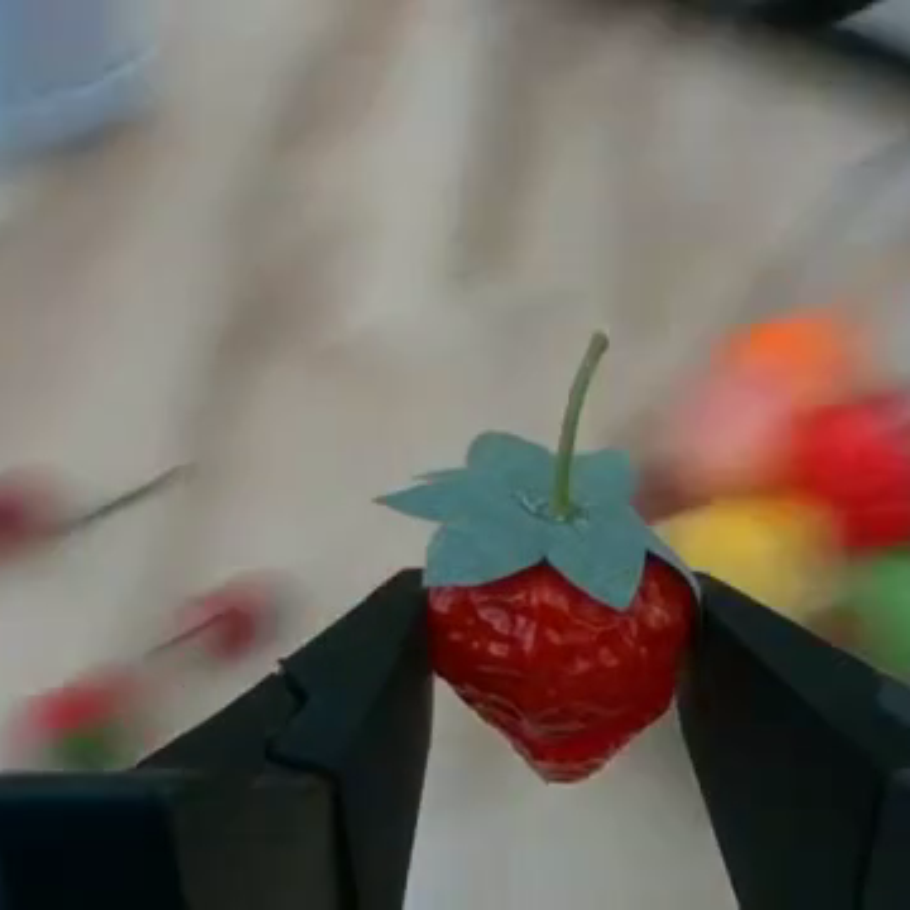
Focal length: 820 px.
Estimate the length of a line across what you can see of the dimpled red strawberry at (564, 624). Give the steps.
Real size ≈ 4.7 cm
Edges: (494, 434), (612, 754)
Size in the image = √((612 - 494)² + (754 - 434)²) = 341 px
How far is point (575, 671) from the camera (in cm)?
9.3
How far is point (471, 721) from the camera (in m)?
0.263
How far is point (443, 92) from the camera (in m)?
0.399
